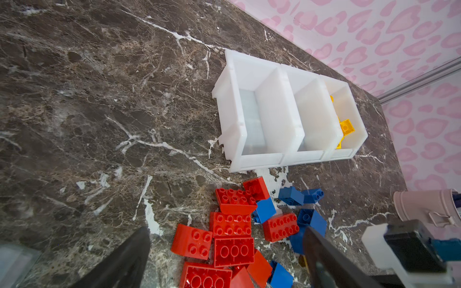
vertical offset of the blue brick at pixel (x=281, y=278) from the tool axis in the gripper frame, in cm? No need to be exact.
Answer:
down: 20
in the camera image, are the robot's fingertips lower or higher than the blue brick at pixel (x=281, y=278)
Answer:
higher
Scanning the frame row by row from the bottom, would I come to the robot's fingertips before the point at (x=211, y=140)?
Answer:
yes
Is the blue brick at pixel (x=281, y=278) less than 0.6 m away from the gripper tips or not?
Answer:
yes
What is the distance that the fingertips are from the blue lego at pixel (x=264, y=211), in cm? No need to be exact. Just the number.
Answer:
20
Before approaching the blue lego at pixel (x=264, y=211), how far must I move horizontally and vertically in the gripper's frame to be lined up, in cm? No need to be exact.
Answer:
right: 7 / down: 13
